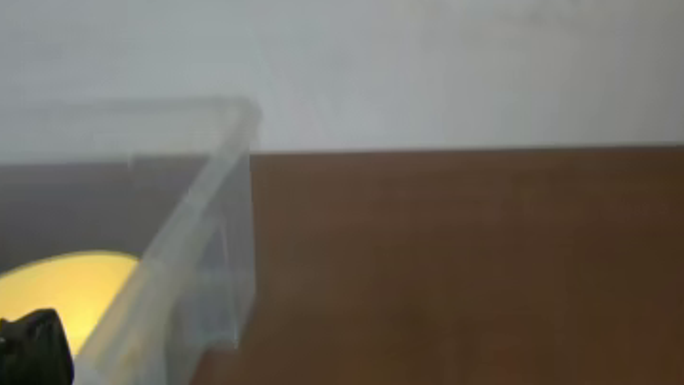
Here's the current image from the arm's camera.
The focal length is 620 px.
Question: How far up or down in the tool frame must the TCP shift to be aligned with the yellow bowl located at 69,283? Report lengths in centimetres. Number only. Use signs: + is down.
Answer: 16.3

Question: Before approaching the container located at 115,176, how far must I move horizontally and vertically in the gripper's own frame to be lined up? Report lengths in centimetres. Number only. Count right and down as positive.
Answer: (-18.0, 14.9)

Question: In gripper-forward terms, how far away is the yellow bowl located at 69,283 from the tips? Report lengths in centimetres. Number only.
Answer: 20.9

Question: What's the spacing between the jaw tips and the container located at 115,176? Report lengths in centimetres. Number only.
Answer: 38.5

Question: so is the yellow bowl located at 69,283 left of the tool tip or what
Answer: Yes.

